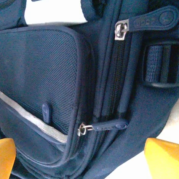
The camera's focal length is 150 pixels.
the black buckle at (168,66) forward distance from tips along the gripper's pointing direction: 2.9 cm.
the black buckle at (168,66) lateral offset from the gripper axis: Right 6.1 cm.
